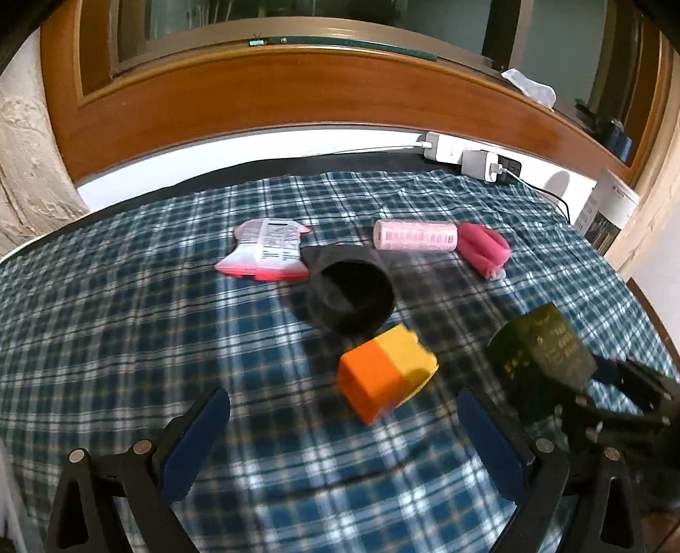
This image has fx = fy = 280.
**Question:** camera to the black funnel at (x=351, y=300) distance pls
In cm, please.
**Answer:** 18.5 cm.

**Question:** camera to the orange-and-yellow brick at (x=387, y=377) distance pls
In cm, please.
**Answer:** 12.0 cm.

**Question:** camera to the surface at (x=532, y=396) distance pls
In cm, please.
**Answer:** 12.0 cm.

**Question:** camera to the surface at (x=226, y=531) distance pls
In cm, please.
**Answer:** 8.2 cm.

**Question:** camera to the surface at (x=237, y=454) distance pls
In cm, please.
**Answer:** 11.3 cm.

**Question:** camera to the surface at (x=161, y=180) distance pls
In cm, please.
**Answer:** 30.0 cm.

